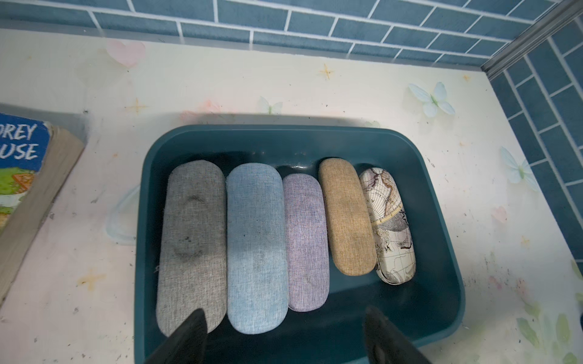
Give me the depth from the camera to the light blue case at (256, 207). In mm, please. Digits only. 207
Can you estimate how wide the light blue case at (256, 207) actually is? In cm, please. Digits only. 5.7
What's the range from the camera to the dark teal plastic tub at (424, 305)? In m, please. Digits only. 0.264
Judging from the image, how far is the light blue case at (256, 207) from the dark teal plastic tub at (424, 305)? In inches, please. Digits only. 9.8
